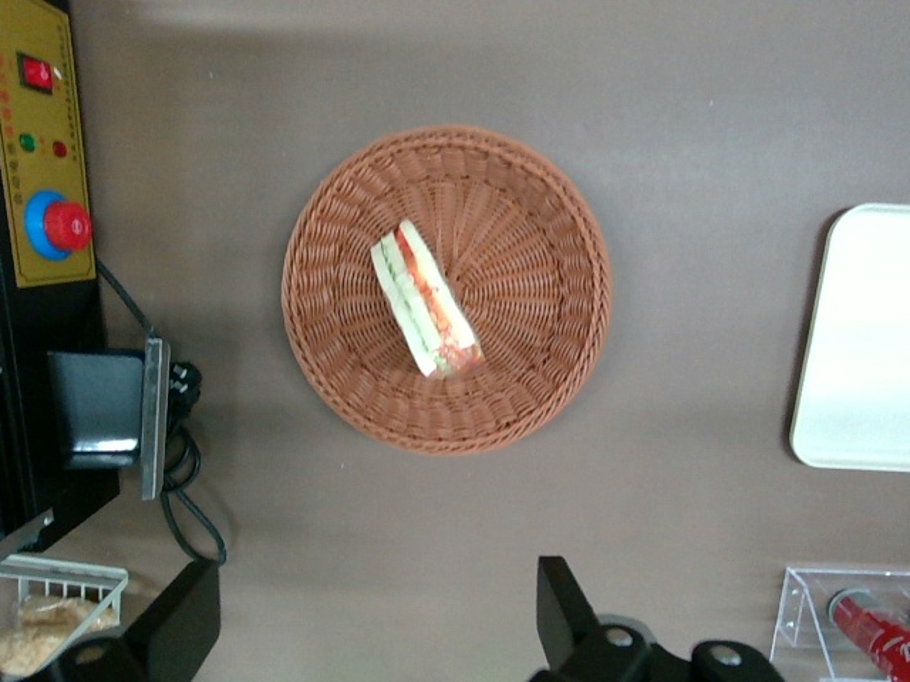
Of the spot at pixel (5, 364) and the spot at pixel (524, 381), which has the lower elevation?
the spot at pixel (524, 381)
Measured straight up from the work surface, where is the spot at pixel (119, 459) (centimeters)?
6.9 centimetres
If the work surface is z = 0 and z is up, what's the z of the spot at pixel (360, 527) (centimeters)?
0.0 centimetres
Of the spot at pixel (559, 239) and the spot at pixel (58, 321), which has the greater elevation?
the spot at pixel (58, 321)
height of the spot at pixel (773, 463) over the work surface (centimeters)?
0.0 centimetres
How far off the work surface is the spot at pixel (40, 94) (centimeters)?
5.5 centimetres
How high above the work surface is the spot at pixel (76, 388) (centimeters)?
7.6 centimetres
